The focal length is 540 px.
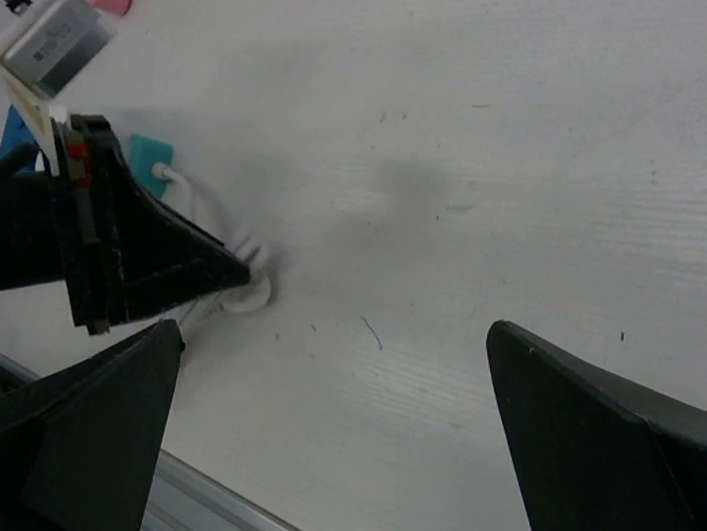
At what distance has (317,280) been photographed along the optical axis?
349 mm

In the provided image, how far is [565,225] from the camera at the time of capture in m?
0.27

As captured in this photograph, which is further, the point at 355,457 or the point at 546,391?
the point at 355,457

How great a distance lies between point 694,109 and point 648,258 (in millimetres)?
69

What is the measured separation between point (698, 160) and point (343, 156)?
0.19 metres

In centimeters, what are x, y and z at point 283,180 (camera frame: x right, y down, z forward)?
(-4.9, -5.9, 37.3)

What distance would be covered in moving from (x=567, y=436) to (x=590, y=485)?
0.01 meters

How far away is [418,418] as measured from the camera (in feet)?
0.99

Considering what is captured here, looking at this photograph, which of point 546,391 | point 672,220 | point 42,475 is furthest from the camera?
point 672,220

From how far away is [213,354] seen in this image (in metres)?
0.40

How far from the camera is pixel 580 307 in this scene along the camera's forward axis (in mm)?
259

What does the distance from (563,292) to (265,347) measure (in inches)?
7.79

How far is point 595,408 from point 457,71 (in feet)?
0.84

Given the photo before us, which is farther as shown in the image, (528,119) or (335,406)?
(335,406)

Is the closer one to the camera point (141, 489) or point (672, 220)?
point (141, 489)

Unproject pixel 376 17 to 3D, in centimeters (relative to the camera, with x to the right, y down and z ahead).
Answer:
(1.4, -15.8, 34.1)

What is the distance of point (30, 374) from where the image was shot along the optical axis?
54.6 centimetres

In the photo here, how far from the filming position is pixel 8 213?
9.33 inches

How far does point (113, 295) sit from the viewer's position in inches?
10.43

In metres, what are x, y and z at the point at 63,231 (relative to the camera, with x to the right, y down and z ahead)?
(-0.131, -0.015, 0.237)

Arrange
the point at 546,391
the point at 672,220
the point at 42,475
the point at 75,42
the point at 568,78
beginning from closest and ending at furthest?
1. the point at 42,475
2. the point at 546,391
3. the point at 75,42
4. the point at 672,220
5. the point at 568,78

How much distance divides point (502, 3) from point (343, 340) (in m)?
0.21

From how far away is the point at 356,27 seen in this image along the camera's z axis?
34.9cm
